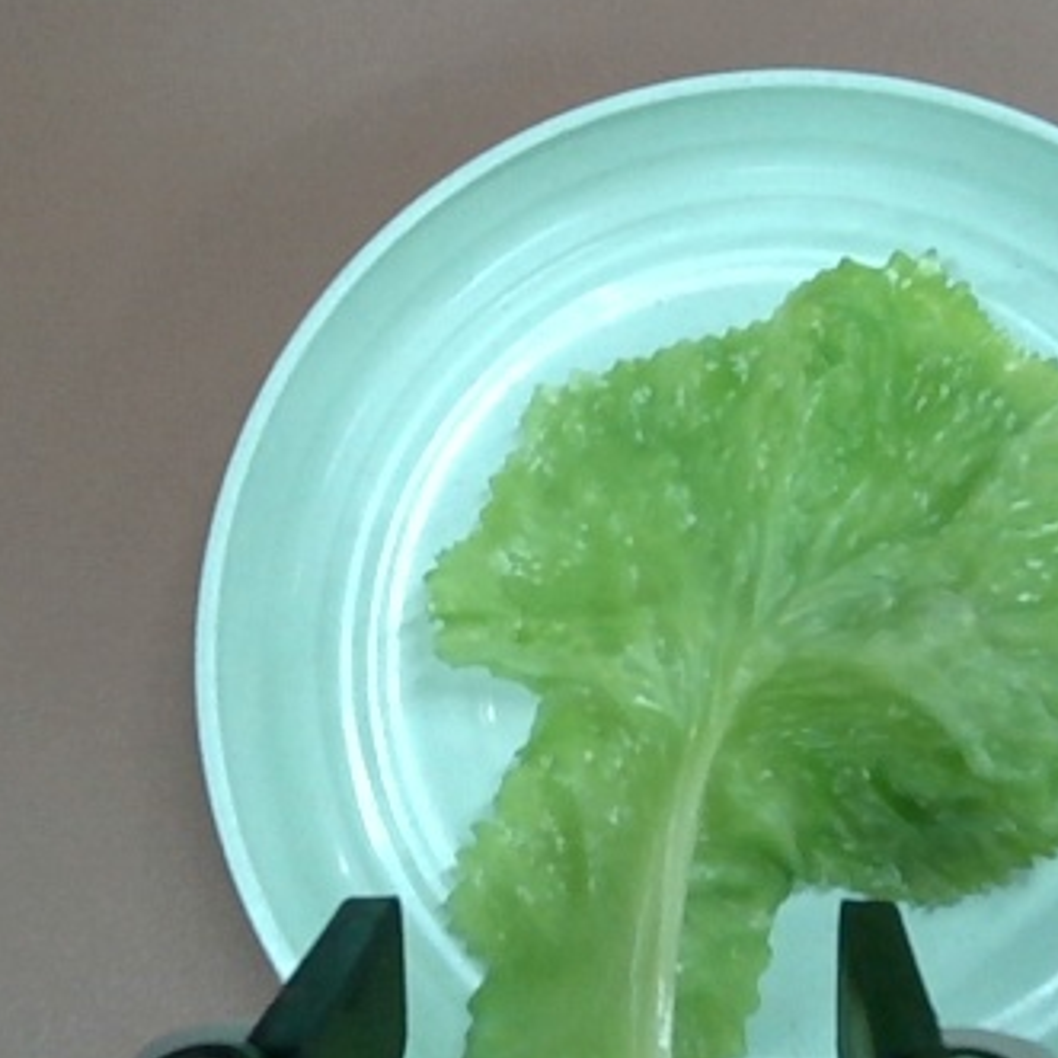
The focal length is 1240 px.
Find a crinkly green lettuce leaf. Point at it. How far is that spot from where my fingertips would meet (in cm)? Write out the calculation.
Where the fingertips would meet: at (616, 1006), depth ≈ 16.4 cm
Crinkly green lettuce leaf: at (845, 618), depth ≈ 18.7 cm
Ahead = object depth − fingertip depth = 18.7 − 16.4 = 2.3 cm
Right of the fingertips ≈ 3.3 cm
Down from the fingertips ≈ -5.0 cm
Distance = √(ahead² + right² + down²) = √(2.3² + 3.3² + (-5.0)²) = 6.4 cm
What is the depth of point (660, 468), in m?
0.204
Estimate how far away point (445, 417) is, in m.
0.220
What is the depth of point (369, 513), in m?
0.212
